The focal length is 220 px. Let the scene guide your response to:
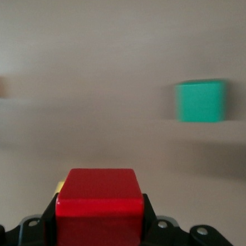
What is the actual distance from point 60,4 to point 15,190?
1.501ft

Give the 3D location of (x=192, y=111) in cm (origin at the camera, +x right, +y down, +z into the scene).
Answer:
(8.7, -1.4, 27.1)

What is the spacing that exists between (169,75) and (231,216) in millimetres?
236

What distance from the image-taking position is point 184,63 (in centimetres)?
30.9

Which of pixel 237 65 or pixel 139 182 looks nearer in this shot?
pixel 237 65

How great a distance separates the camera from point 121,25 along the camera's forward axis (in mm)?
334

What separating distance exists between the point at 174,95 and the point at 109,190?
224 mm

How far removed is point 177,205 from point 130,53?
0.870ft

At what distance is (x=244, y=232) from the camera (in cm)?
32.9

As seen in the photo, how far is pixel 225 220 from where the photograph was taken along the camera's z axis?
1.106ft

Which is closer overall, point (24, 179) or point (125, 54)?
point (125, 54)

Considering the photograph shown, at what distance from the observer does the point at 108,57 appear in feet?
1.167

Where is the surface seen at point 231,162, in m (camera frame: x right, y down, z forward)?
(0.158, 0.058, 0.314)

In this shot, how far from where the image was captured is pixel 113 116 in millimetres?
378

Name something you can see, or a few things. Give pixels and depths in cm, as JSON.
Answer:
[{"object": "green cube", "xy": [201, 102], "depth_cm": 26.4}, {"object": "red block", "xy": [97, 212], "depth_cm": 12.2}]

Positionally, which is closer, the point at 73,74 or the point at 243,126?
the point at 243,126

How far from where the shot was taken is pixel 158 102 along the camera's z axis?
1.109 feet

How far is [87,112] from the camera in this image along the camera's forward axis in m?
0.400
